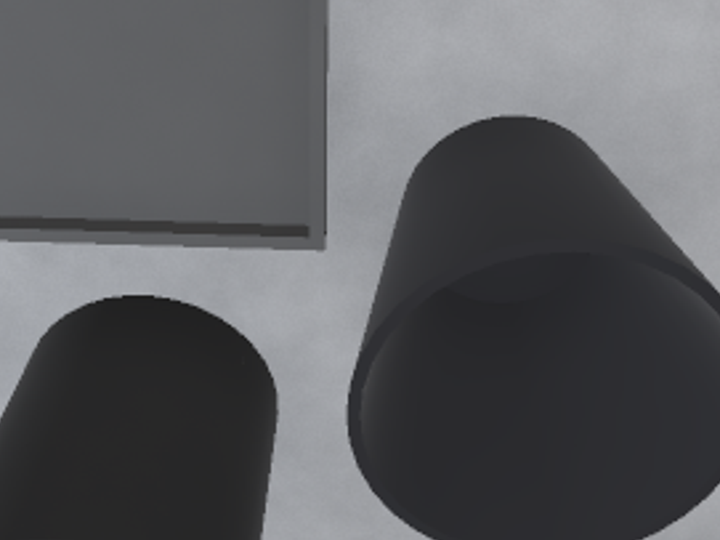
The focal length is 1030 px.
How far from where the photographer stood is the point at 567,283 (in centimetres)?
30.5

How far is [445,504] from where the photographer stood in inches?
9.61

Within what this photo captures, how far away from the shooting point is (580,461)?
0.258 m

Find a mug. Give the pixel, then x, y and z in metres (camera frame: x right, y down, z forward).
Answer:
(123, 477), at (-0.057, 0.050, 0.247)

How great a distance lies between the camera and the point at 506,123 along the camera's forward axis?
277mm

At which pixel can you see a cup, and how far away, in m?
[543, 355], 0.290 m

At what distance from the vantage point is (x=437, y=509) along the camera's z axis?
0.241 meters

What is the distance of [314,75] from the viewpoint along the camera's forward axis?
269 mm
